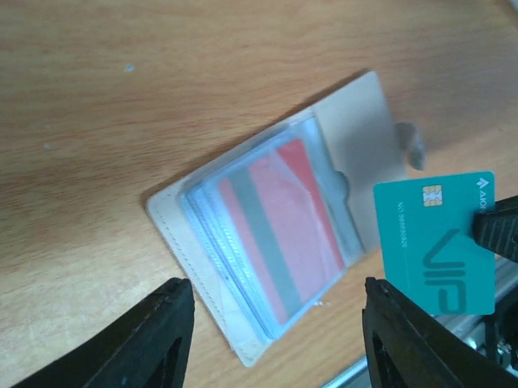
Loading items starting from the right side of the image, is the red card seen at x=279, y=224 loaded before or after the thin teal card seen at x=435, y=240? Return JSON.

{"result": "after"}

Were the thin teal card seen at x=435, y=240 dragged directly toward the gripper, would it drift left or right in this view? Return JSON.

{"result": "left"}

